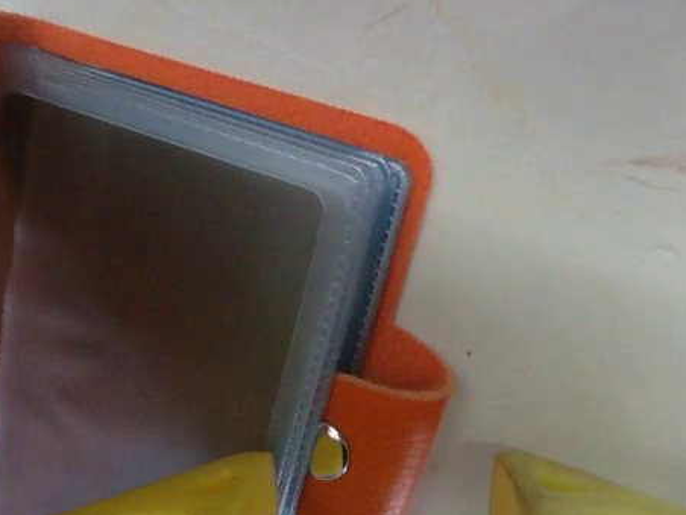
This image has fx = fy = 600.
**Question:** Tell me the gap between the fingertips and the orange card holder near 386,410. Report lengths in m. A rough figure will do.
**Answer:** about 0.01 metres

